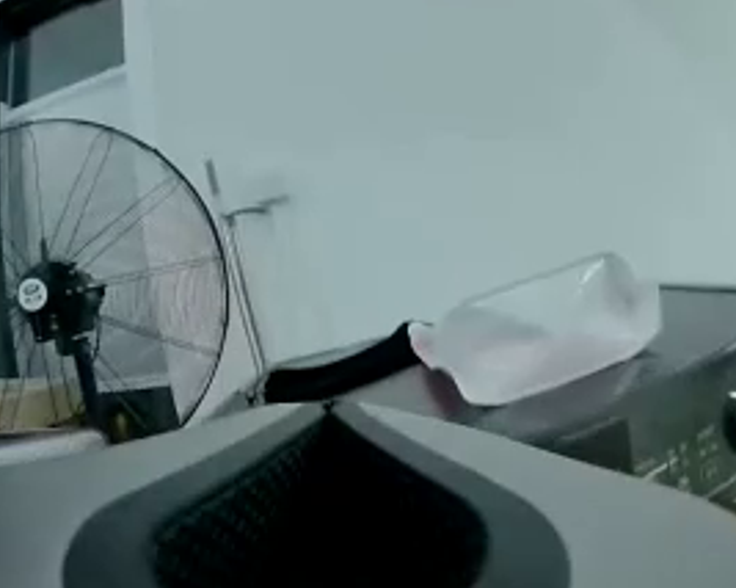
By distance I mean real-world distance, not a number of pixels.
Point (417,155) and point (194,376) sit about 30 in from each other.
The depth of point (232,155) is 40 in.
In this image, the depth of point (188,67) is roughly 39 in.
